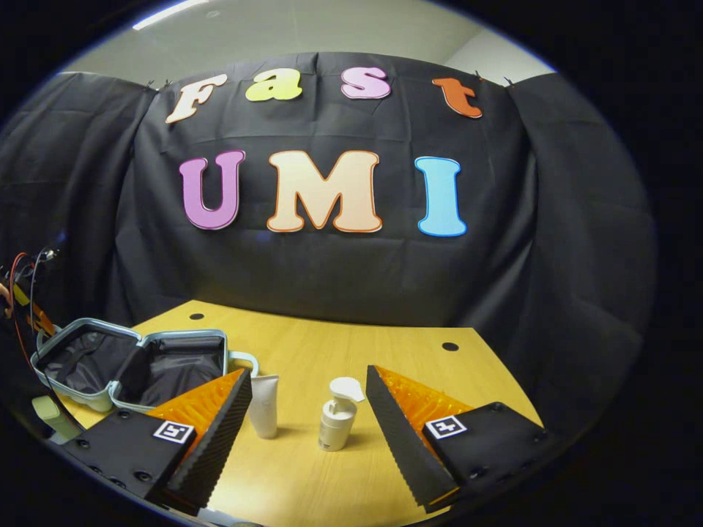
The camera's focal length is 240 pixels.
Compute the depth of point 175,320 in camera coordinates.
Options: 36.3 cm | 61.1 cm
61.1 cm
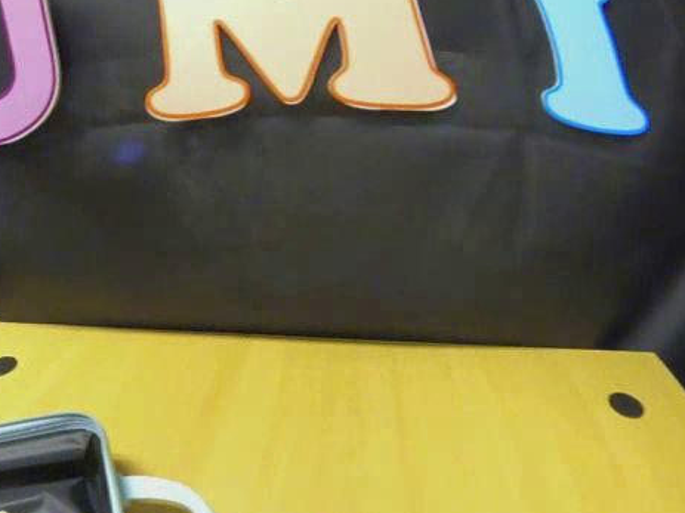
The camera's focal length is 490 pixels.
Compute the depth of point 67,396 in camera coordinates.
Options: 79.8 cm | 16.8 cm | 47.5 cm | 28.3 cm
47.5 cm
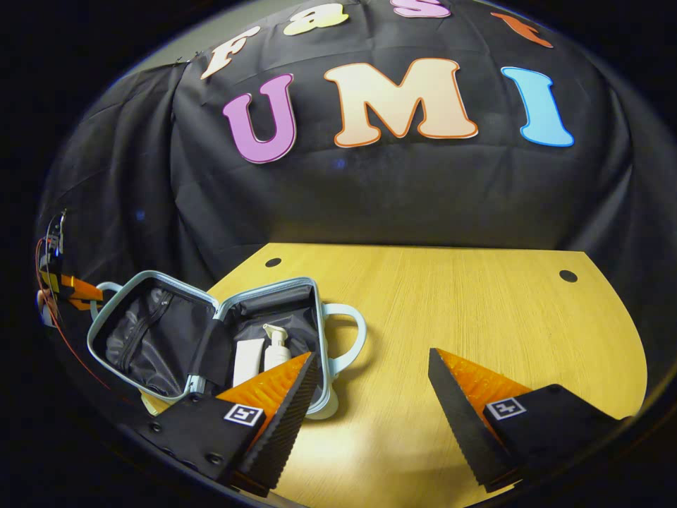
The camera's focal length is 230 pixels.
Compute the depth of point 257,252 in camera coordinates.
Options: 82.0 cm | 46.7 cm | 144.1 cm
82.0 cm
